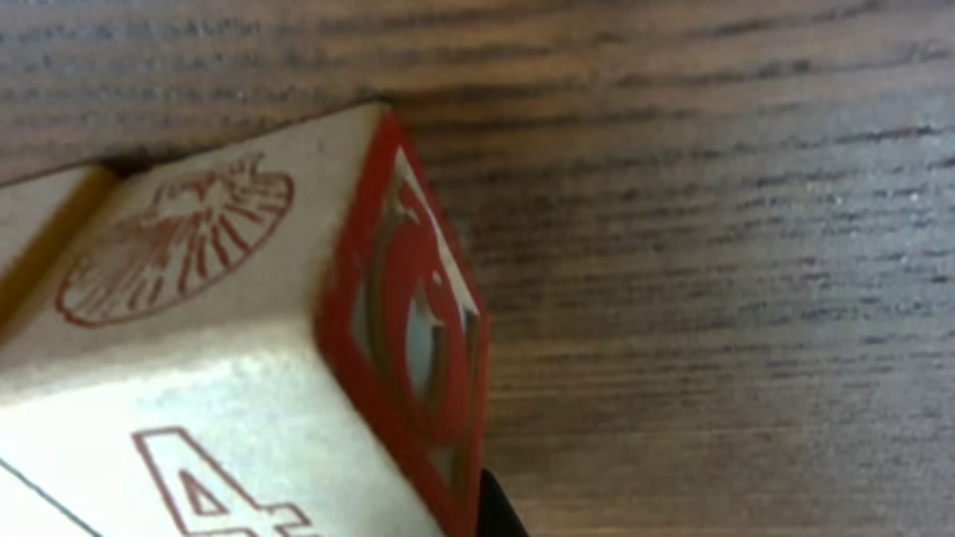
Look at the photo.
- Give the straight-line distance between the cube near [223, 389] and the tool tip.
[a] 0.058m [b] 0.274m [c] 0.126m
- [a] 0.058m
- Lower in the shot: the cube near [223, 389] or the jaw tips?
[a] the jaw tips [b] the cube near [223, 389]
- [a] the jaw tips
